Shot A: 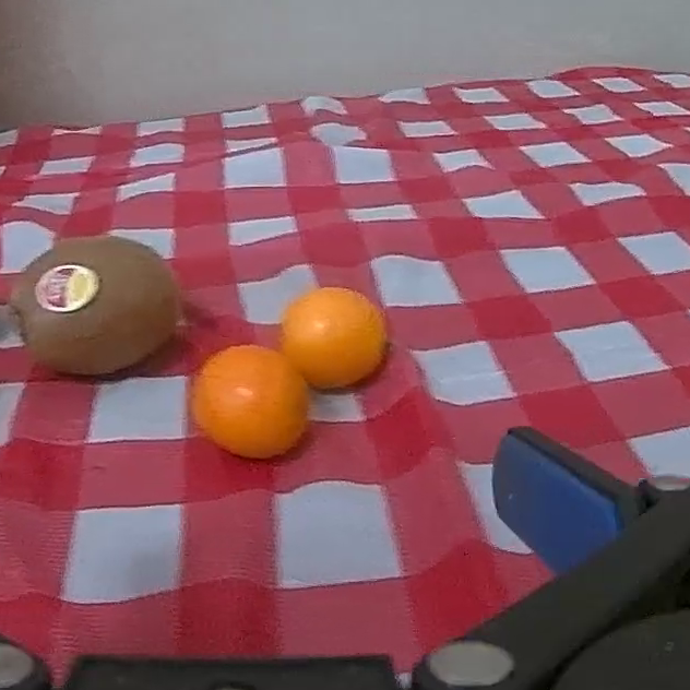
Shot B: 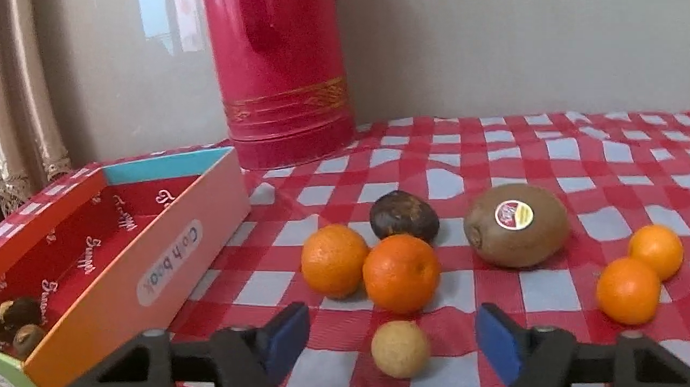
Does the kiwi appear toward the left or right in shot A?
left

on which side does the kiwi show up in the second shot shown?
right

